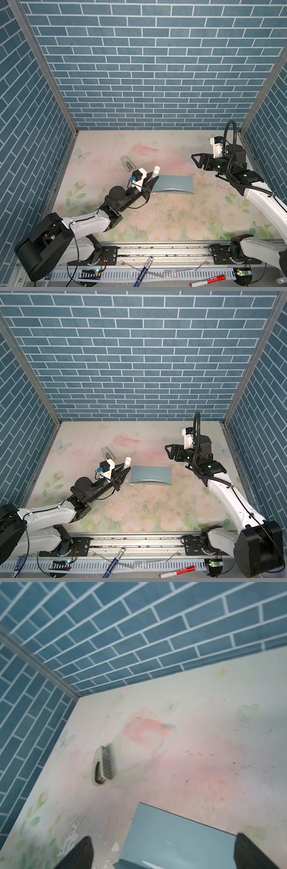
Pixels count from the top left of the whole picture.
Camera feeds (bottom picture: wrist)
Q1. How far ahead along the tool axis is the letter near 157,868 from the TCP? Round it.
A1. 12 cm

